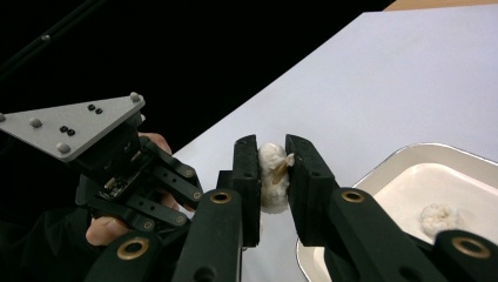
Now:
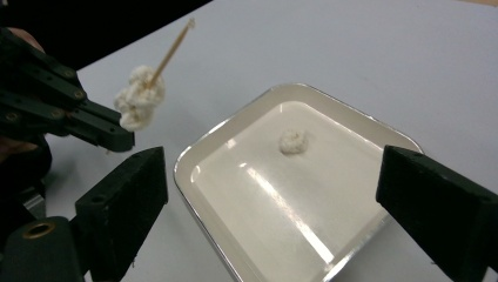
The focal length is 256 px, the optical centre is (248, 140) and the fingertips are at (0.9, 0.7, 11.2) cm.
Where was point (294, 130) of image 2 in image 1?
[440, 207]
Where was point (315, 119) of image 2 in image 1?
[468, 188]
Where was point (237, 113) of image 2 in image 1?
[359, 182]
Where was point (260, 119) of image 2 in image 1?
[387, 186]
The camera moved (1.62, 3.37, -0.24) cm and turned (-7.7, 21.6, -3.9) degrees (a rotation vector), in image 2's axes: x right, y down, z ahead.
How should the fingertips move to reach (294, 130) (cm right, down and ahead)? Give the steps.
Match in image 1: (440, 207)
Lens distortion: small
Corrected for the turn = (440, 207) rotated by (7.7, -21.6, 3.9) degrees = (312, 170)
Parallax in y = 170 − 130 = 40 px
Pixels from centre = 170 − 140 = 30 px
Depth = (focal length × move down − pixels from centre × move ahead) / parallax = (256 × 3.37 − 30 × (-0.24)) / 40 = (862.72 − (-7.2)) / 40 = 869.92 / 40 = 21.7 cm
Right of the camera = (x − centre x) × depth / focal length = (294 − 248) × 21.7 / 256 = 3.9 cm
Down from the camera = (y − centre y) × depth / focal length = (130 − 140) × 21.7 / 256 = -0.8 cm
From the fingertips = (right, down, depth) − fingertips = (3.9, -0.8, 21.7) − (0.9, 0.7, 11.2) = (3.0, -1.5, 10.5) cm
If I closed now, would that point be between the fingertips? no
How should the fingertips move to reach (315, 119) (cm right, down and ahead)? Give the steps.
Match in image 1: (468, 188)
Lens distortion: small
Corrected for the turn = (468, 188) rotated by (7.7, -21.6, 3.9) degrees = (333, 156)
Parallax in y = 156 − 119 = 37 px
Pixels from centre = 156 − 140 = 16 px
Depth = (focal length × move down − pixels from centre × move ahead) / parallax = (256 × 3.37 − 16 × (-0.24)) / 37 = (862.72 − (-3.84)) / 37 = 866.56 / 37 = 23.4 cm
Right of the camera = (x − centre x) × depth / focal length = (315 − 248) × 23.4 / 256 = 6.1 cm
Down from the camera = (y − centre y) × depth / focal length = (119 − 140) × 23.4 / 256 = -1.9 cm
From the fingertips = (right, down, depth) − fingertips = (6.1, -1.9, 23.4) − (0.9, 0.7, 11.2) = (5.2, -2.6, 12.2) cm
If I closed now, would that point be between the fingertips? no
